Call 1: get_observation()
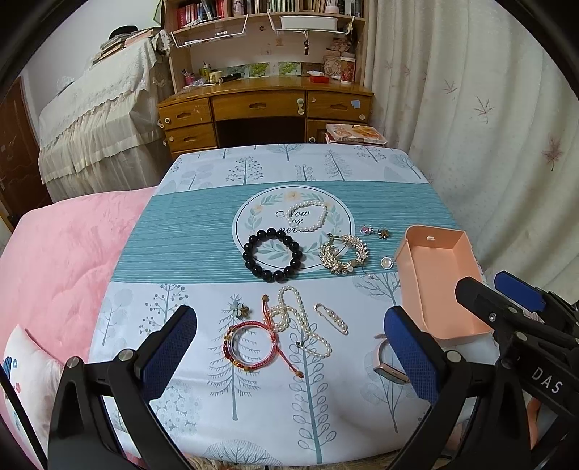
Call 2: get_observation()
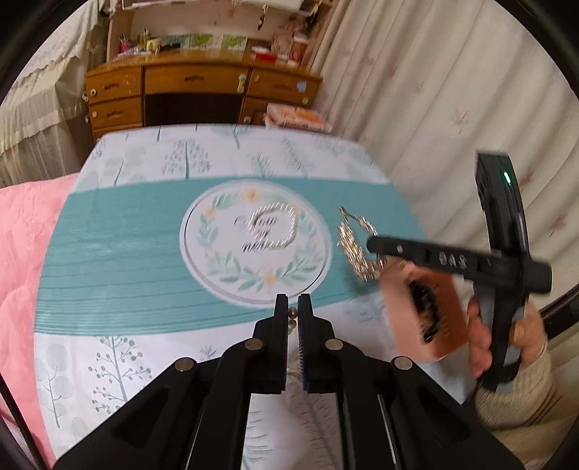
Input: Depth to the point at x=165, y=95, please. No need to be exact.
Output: 29 inches
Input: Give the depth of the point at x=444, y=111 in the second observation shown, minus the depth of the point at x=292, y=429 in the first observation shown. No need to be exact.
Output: 7 inches
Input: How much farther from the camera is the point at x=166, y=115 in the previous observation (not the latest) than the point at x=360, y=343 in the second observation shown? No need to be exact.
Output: 29 inches
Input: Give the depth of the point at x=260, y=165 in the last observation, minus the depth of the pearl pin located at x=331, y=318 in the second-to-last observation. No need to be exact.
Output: 5 inches
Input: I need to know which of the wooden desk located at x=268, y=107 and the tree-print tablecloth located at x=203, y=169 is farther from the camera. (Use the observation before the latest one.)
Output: the wooden desk
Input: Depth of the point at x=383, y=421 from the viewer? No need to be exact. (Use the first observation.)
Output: 7 inches
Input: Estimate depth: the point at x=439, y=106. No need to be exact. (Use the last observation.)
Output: 14 inches
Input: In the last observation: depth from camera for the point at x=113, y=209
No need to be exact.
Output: 10 inches
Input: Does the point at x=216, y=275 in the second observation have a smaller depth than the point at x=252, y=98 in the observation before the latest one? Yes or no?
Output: yes
